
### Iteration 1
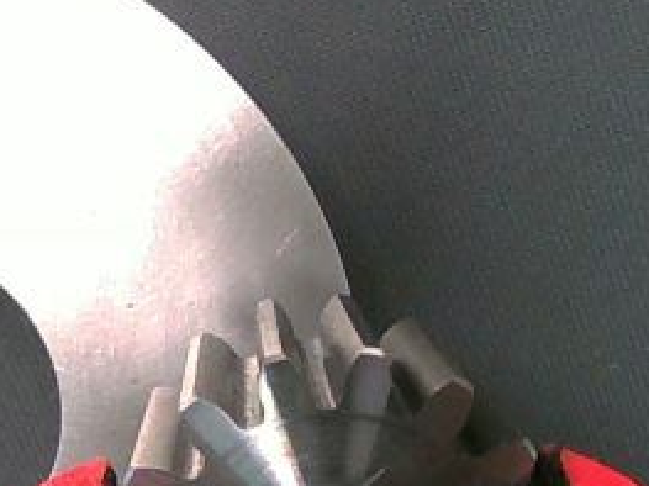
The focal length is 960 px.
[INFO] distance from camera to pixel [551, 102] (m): 0.141
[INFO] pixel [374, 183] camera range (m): 0.139
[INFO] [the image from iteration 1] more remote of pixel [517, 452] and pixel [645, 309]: pixel [645, 309]
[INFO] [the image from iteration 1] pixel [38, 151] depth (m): 0.126

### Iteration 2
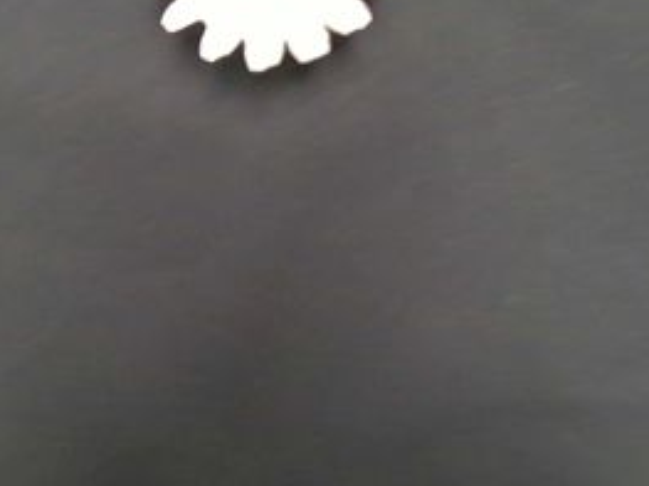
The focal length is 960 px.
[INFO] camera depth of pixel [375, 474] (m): 0.198
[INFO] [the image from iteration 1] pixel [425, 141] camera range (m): 0.139

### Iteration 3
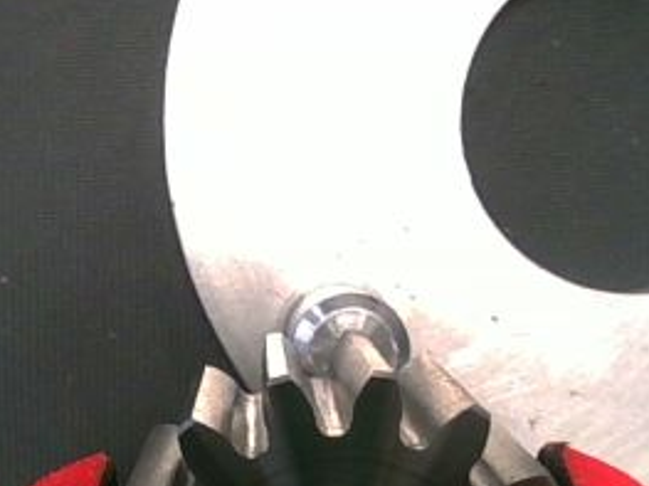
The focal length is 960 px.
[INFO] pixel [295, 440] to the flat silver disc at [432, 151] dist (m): 0.070

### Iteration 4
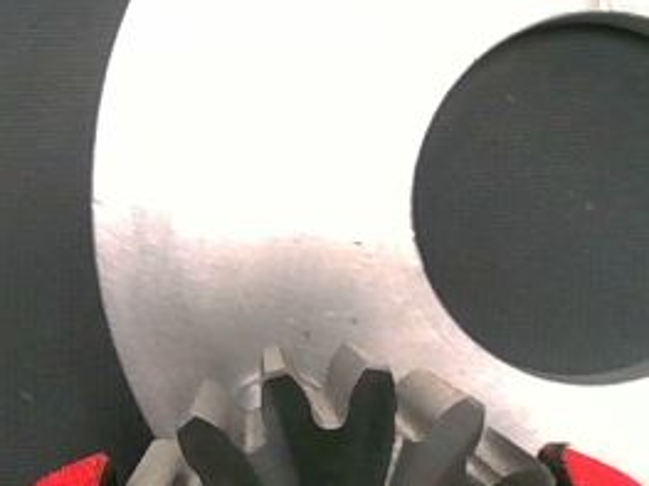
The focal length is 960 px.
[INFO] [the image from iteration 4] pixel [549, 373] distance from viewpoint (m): 0.139
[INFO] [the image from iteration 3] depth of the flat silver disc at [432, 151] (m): 0.141
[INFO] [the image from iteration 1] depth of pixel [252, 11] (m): 0.133
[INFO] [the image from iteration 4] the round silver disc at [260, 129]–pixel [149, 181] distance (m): 0.017
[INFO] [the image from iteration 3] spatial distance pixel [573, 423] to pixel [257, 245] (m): 0.053
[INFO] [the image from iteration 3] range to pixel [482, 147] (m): 0.147
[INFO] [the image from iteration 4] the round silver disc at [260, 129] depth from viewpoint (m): 0.129
